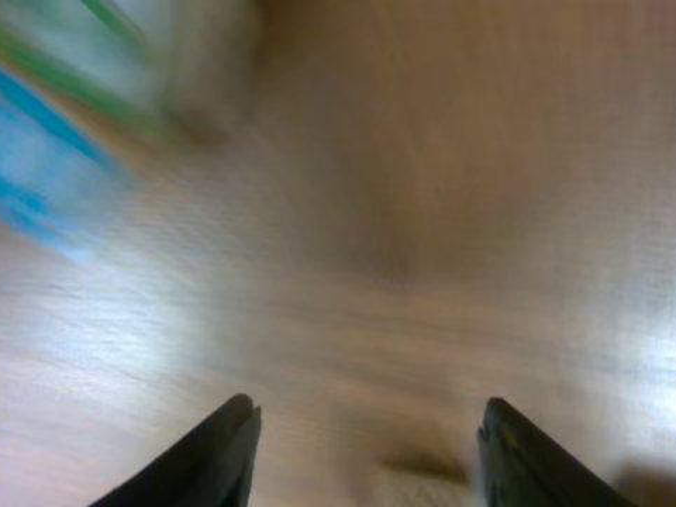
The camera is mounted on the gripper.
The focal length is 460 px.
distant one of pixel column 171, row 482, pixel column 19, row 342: pixel column 19, row 342
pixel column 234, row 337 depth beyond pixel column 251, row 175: 2.2 centimeters
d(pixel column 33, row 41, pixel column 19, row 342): 10.5 centimeters
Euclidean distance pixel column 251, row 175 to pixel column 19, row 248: 8.7 centimeters
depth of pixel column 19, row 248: 15.2 centimeters
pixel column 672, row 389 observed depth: 11.5 centimeters
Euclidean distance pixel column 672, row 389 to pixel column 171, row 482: 12.3 centimeters
